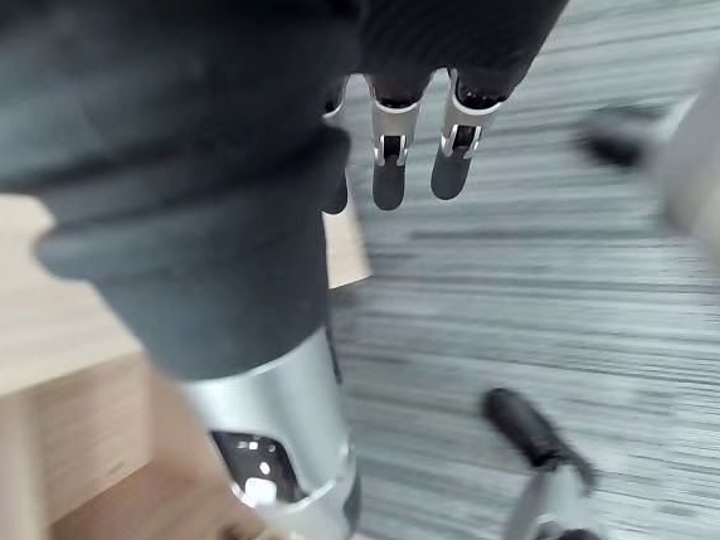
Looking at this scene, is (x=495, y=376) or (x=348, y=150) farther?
(x=495, y=376)

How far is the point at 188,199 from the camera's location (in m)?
0.046

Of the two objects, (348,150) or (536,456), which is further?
(536,456)

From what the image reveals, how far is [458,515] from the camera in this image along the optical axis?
0.660 meters

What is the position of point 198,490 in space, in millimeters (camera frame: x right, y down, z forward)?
(-270, 368, 610)

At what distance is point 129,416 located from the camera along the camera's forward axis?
0.577 m

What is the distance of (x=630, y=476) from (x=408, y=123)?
2.091ft

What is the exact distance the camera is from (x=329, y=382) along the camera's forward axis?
70mm

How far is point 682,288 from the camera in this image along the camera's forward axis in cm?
50.2

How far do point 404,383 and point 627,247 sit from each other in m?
0.400

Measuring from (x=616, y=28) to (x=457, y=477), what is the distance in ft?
2.318

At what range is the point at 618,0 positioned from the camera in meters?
0.511

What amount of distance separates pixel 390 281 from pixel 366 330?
108mm

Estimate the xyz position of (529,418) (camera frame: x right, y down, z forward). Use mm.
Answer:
(251, 222, 566)

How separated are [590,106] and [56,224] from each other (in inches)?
24.96

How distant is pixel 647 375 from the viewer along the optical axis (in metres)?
0.524

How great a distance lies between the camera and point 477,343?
62.8cm

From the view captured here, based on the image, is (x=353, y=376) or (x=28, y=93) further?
(x=353, y=376)

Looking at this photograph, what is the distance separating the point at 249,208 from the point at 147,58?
0.061ft

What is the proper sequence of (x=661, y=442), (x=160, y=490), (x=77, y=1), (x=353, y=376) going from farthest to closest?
1. (x=353, y=376)
2. (x=160, y=490)
3. (x=661, y=442)
4. (x=77, y=1)

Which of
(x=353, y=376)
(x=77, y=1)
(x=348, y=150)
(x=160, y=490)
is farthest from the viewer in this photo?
(x=353, y=376)

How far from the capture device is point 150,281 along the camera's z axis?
5.0 cm

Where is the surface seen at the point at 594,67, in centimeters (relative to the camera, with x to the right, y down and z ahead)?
(30.9, -26.7, 52.9)
